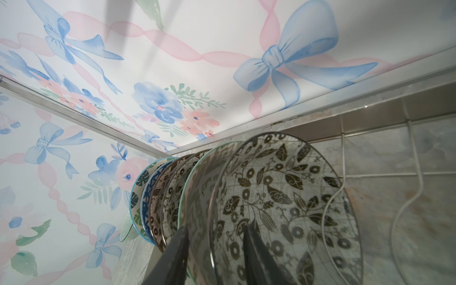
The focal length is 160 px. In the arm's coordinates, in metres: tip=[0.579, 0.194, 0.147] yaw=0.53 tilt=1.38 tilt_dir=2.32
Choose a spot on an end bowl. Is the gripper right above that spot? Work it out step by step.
End bowl: at (284, 197)
Going straight down, the gripper lands at: (213, 233)
Offset right in the picture ≈ 0.018 m
Offset up in the picture ≈ 0.038 m
Picture right, in the arm's axes = (cos(yaw), sin(yaw)) = (cos(0.53), sin(0.53)) = (0.863, 0.506)
Picture up, in the arm's axes = (-sin(yaw), cos(yaw)) = (-0.506, 0.863)
Move = offset right × picture right + offset up × picture up = 0.018 × (0.863, 0.506) + 0.038 × (-0.506, 0.863) = (-0.004, 0.042) m
New position = tip + move = (0.579, 0.194) + (-0.004, 0.042) = (0.575, 0.236) m
Distance to move = √((-0.004)² + 0.042²) = 0.042 m
Lined up (within 0.02 m)? 0.042 ≥ 0.02, so no
